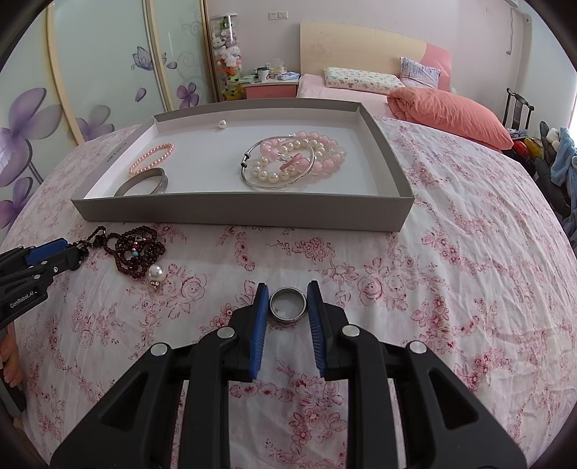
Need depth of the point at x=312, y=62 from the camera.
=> Looks like 61.5 inches.
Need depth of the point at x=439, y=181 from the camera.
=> Looks like 7.7 inches.
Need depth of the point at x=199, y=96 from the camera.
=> Looks like 64.0 inches.
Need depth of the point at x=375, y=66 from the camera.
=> Looks like 58.4 inches.
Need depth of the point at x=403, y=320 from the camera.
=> Looks like 4.5 inches.
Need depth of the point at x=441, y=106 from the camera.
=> Looks like 29.7 inches.
